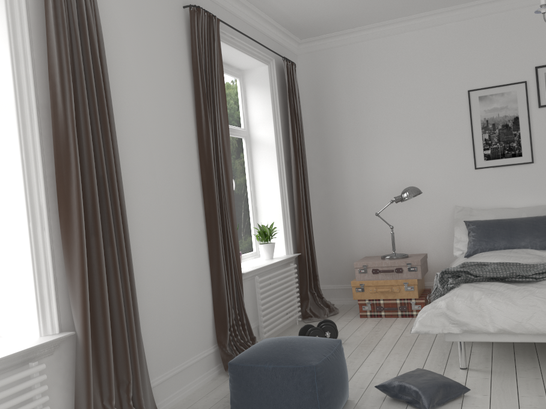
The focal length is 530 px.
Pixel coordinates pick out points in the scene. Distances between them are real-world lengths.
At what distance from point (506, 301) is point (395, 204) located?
8.47 feet

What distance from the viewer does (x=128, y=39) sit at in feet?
10.8

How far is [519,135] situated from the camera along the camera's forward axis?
528 cm

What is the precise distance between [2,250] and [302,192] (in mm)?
3419

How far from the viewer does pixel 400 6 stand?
17.3ft

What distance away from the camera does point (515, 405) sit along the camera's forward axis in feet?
9.31

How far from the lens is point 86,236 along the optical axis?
8.71ft

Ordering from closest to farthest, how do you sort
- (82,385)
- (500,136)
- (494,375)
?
(82,385)
(494,375)
(500,136)

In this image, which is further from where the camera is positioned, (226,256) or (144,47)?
(226,256)

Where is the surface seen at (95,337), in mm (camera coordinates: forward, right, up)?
(2646, -883, -664)

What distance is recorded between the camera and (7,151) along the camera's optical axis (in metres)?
2.54

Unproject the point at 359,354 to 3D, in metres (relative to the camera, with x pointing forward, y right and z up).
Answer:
(4.05, 0.66, -1.14)

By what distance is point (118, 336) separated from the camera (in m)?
2.73

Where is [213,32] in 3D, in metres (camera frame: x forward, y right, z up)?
(4.11, -0.46, 1.32)

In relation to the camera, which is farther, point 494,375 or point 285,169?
point 285,169

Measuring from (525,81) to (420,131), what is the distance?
1102 mm

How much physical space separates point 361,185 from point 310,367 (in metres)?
3.49

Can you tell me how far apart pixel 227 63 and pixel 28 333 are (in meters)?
3.40

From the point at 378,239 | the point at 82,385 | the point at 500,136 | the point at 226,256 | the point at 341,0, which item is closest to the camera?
the point at 82,385

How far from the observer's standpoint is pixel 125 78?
3234 millimetres

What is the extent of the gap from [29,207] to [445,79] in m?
4.42

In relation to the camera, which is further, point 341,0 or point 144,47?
point 341,0

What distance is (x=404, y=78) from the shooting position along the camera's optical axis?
5703mm
